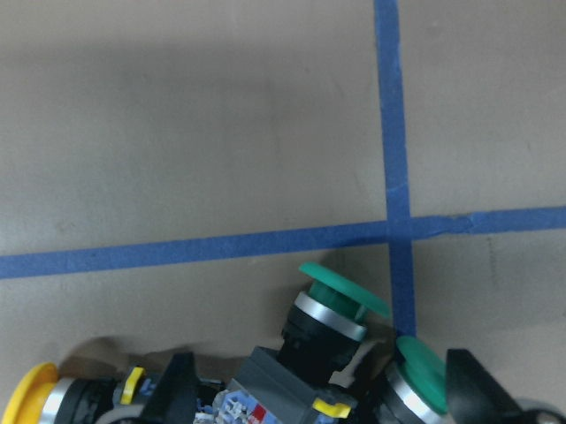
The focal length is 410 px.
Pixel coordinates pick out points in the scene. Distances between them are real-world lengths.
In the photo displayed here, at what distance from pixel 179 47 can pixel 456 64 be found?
0.383ft

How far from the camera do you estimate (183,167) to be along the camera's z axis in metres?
0.175

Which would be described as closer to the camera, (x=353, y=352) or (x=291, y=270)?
(x=353, y=352)

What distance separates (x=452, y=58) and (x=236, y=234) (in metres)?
0.119

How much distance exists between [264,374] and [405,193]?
0.094 meters

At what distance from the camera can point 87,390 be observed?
0.163m

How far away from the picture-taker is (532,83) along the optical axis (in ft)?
0.573

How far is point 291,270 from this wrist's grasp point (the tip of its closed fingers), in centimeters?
3.9

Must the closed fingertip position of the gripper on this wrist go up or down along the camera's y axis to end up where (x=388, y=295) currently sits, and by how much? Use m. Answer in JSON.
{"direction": "up", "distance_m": 0.021}

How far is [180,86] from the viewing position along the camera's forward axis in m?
0.172

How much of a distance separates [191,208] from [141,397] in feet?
0.256

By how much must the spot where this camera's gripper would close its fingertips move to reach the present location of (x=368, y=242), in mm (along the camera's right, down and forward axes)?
(24, -45, 19)

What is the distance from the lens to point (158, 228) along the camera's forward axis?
177mm

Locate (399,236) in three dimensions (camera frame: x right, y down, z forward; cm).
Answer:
(5.0, 1.0, 17.9)

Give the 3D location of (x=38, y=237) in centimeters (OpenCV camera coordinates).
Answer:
(-10.7, 1.0, 17.7)

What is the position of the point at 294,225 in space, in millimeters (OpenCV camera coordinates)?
(4, 5, 178)

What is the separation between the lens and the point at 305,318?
153 millimetres

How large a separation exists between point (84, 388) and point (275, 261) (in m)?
0.092

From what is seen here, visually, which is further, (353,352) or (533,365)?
(533,365)

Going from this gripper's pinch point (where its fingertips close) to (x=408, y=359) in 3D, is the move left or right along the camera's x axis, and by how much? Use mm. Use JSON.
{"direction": "right", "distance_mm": 36}

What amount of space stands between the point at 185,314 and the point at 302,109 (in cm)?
10.3

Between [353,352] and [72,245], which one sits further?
[72,245]

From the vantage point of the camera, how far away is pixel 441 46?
0.567 ft

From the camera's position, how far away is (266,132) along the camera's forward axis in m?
0.175

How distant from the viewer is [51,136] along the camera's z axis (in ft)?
0.568
